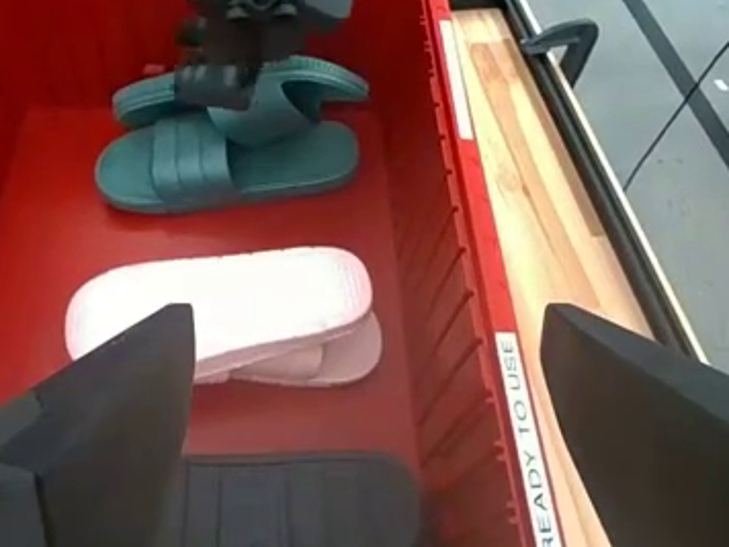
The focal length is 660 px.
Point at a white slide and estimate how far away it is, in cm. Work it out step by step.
Pixel: (287, 328)
Edges: (66, 316), (373, 316)
Span in pixels = 373 - 66 = 307 px
True span ≈ 24.0 cm
Distance from the camera = focal length × true span / span in pixels = 660 × 24.0 / 307 = 51.6 cm
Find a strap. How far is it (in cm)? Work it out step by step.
Pixel: (191, 158)
Edges: (152, 167), (229, 154)
Span in pixels = √((229 - 152)² + (167 - 154)²) = 78 px
True span ≈ 7.3 cm
Distance from the camera = focal length × true span / span in pixels = 660 × 7.3 / 78 = 61.8 cm
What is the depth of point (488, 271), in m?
0.41
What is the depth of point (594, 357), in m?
0.09
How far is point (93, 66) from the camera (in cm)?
65.7
